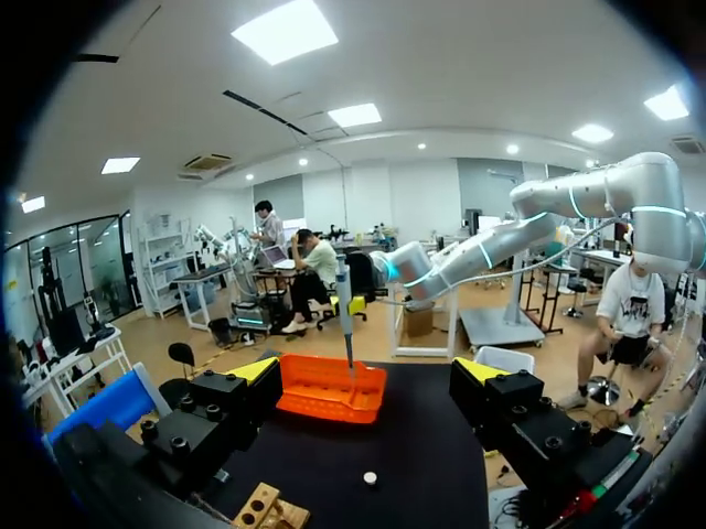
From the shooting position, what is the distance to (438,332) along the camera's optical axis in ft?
7.702

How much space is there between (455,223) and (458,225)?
9.3cm

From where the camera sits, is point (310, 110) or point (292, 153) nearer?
point (310, 110)

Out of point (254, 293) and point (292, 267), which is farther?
point (254, 293)

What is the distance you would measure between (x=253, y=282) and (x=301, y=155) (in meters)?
2.593

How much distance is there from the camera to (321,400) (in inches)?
17.39

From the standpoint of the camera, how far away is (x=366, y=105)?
221.4 cm

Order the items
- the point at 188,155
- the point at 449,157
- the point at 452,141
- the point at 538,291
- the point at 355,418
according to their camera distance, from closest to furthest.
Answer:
the point at 355,418 → the point at 188,155 → the point at 538,291 → the point at 452,141 → the point at 449,157

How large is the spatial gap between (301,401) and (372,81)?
8.396ft

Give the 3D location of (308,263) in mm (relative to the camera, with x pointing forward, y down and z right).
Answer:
(2414, -118, -584)

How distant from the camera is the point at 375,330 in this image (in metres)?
2.510

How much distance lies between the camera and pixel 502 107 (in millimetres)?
1990

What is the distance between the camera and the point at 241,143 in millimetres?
2784

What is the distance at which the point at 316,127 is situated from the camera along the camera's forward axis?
282.4cm

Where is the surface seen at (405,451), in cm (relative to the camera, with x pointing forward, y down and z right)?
(36.8, 35.5, 8.3)

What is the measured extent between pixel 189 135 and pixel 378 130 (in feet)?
9.162

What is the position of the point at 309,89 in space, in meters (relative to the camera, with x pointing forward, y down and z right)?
(1.770, -1.878, -0.551)

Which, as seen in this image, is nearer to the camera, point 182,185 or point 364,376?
point 364,376

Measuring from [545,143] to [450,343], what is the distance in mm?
3899

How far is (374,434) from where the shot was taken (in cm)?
42.2

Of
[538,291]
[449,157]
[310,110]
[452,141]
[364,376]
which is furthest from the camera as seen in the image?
[449,157]

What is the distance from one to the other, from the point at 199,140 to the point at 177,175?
1.532 m

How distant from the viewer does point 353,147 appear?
12.380 feet
